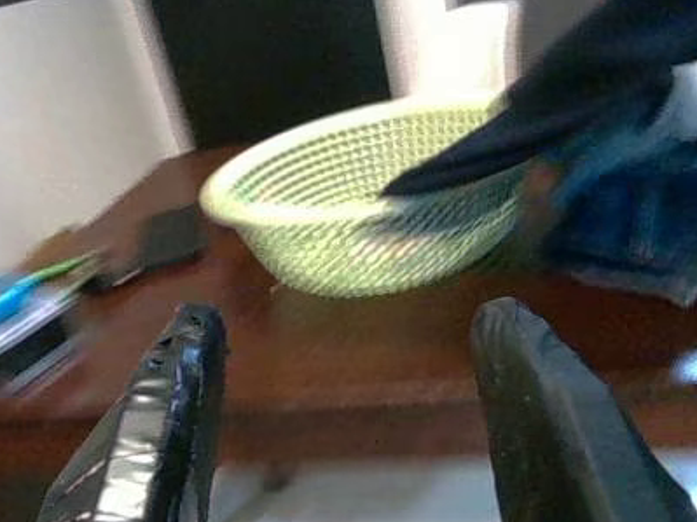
Input: From where this photo was taken, how far away is the surface at (631, 473)? Report lengths in inches. Roughly is fine. Just the number.
Output: 3
Input: Estimate the distance from the camera to the surface at (491, 388). Report lengths in inches. Roughly is fine. Just the number.
Output: 4
Input: Estimate the camera's range to the surface at (584, 220). Report lengths in inches. Roughly is fine. Just the number.
Output: 21
Input: what is distance of the surface at (636, 493) to the camera
Report lengths in inches. Roughly is fine. Just the number.
Output: 3
